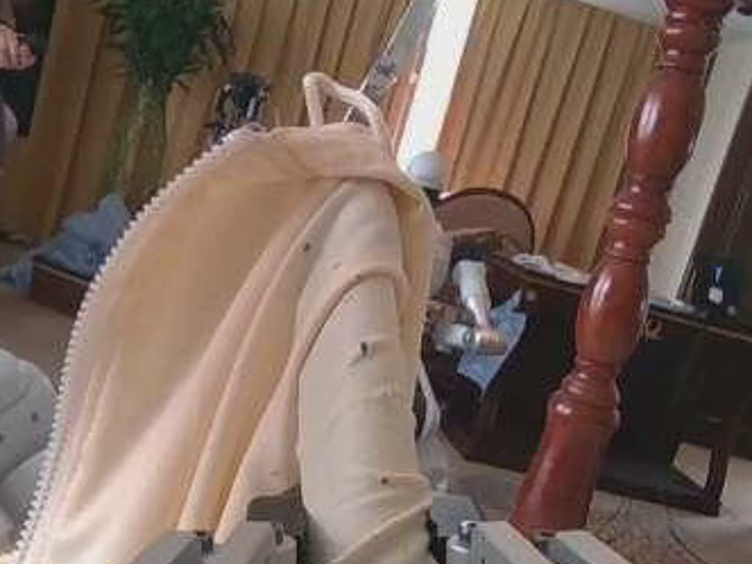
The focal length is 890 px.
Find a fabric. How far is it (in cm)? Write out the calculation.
Pixel: (553, 66)
Edges: (517, 196), (574, 0)
Size in the image = sqrt((574 - 517)^2 + (196 - 0)^2) = 204 px
Physical size ≈ 117.5 cm
Distance from the camera = focal length * physical size / size in the image = 890 * 117.5 / 204 = 512.6 cm
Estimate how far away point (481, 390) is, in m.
3.617
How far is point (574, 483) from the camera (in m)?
1.127
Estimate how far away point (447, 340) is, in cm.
302.0
